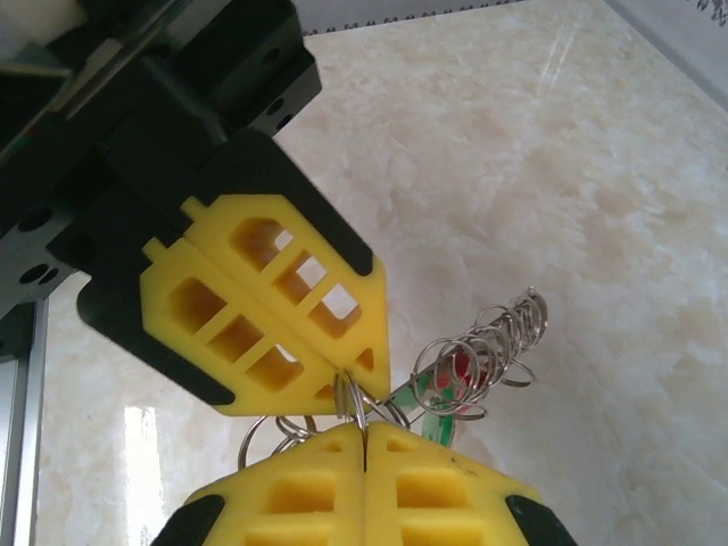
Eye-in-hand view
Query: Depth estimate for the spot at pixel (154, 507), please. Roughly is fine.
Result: 28 cm.
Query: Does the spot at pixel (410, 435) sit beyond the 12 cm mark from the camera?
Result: No.
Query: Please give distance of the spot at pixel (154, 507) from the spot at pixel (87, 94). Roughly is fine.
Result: 28 cm.
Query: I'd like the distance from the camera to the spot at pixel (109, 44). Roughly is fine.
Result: 8 cm.
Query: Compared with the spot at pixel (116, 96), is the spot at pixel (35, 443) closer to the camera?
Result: No.
